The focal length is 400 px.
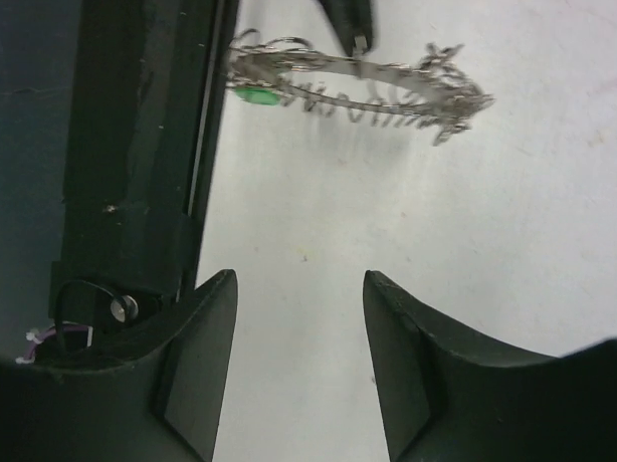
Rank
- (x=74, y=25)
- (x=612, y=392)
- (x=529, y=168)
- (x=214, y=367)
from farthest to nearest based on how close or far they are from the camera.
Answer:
1. (x=74, y=25)
2. (x=529, y=168)
3. (x=214, y=367)
4. (x=612, y=392)

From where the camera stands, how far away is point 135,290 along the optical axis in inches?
16.51

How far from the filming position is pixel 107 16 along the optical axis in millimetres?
388

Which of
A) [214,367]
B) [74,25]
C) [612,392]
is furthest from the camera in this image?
[74,25]

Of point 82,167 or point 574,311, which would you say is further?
point 82,167

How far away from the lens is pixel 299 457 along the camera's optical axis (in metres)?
0.427

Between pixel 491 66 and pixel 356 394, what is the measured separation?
1.135 feet

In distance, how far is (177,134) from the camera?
397 mm

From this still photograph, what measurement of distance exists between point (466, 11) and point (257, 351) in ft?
1.268

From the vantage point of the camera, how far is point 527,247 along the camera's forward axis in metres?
0.377

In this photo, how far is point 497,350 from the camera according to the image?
0.245 feet

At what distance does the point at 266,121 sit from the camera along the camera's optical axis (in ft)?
1.271

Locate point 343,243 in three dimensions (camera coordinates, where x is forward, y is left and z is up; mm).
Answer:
(394, -34, -12)

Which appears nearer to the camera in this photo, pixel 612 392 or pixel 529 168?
pixel 612 392

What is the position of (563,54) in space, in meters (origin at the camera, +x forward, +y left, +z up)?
(0.353, -0.230, 0.159)

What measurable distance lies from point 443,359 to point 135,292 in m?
0.407

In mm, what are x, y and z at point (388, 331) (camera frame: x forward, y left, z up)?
(106, -21, -27)

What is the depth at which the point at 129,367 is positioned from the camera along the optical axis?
6.3 cm

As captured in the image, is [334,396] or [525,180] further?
[334,396]

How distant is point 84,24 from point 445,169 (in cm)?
38.5

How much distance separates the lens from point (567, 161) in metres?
0.364

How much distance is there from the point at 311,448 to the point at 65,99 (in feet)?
1.473

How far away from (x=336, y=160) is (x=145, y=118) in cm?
19.8
